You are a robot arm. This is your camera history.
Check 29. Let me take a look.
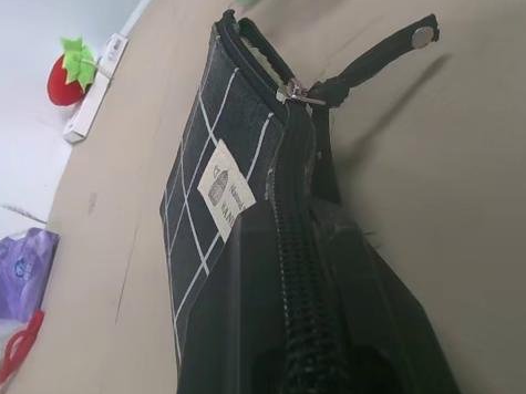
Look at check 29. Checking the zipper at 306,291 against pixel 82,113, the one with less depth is the zipper at 306,291.
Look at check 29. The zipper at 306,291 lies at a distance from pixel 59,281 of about 45.1cm.
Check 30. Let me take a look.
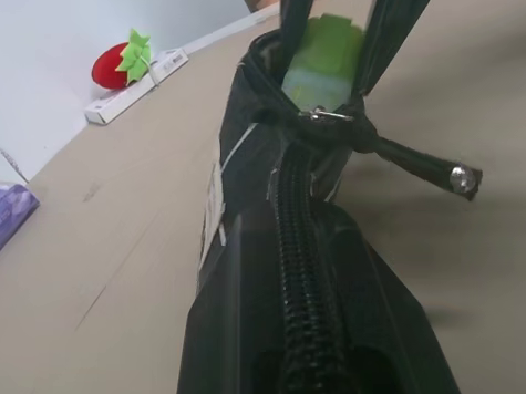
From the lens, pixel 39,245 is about 42.0cm away.
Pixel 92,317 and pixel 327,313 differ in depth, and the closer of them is pixel 327,313.
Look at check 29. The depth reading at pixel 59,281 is 44.9cm.
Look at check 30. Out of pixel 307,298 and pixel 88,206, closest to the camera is pixel 307,298.
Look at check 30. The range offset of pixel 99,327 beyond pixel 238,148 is 13.2cm.
